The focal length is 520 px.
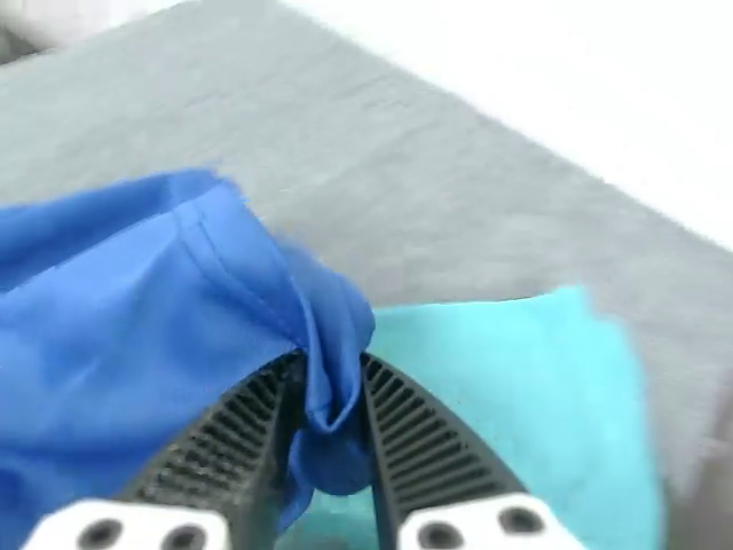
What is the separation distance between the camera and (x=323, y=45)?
48.1cm

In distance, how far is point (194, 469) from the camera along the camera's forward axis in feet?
0.275

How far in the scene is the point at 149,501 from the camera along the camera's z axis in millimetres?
78

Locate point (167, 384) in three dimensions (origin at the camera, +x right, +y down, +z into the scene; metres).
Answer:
(-0.050, 0.030, 0.136)

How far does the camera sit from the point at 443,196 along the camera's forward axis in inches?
15.24

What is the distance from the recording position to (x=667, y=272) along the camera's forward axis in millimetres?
354

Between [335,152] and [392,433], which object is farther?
[335,152]

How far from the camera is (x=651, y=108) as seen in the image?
0.403 m

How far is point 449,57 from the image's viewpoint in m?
0.501

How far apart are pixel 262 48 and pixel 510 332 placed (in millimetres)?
343

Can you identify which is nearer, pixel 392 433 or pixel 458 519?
pixel 458 519

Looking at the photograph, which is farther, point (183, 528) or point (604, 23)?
point (604, 23)

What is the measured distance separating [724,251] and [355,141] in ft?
0.911

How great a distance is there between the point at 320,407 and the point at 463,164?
32.3cm

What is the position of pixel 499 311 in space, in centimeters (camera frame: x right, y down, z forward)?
(8.2, 2.5, 30.4)

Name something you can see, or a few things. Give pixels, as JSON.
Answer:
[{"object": "folded teal cloth shirt", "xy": [505, 378]}]

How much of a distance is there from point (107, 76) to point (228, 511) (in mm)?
460

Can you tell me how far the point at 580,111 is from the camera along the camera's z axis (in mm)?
444
